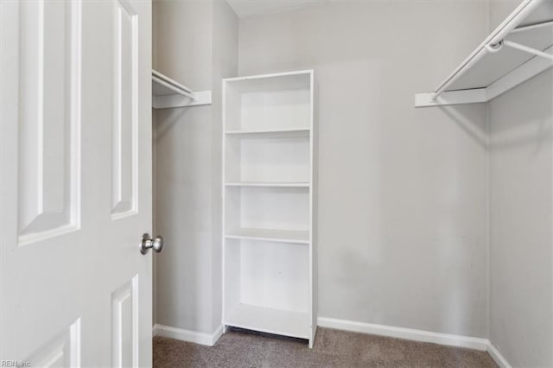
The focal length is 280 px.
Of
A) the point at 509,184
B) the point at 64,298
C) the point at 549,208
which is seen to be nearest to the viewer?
the point at 64,298

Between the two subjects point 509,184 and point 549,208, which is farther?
point 509,184

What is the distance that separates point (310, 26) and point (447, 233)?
70.4 inches

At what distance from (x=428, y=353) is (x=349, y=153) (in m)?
1.40

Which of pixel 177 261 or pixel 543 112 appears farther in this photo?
pixel 177 261

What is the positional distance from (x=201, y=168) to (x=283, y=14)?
4.50ft

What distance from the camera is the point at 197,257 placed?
189 centimetres

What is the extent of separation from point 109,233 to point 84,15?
0.53m

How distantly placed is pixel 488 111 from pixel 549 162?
633 millimetres

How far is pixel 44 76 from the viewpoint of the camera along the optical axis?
0.56 m

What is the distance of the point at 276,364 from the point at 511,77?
6.89ft

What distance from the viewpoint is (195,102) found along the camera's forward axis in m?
1.85

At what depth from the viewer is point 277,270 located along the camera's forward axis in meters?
2.17

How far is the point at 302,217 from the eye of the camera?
2.11 m

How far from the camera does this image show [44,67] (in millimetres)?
558

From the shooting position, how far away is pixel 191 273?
1907 mm

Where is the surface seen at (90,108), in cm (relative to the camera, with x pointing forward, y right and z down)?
(67, -45, -18)

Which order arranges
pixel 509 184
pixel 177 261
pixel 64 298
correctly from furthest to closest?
pixel 177 261 → pixel 509 184 → pixel 64 298

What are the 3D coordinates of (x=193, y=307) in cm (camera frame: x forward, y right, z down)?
(190, -57, 85)

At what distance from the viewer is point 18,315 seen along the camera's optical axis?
1.62 feet

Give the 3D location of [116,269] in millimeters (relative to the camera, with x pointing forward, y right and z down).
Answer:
(758, -441, 237)

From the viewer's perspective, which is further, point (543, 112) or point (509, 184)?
point (509, 184)

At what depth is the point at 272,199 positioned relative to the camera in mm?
2176
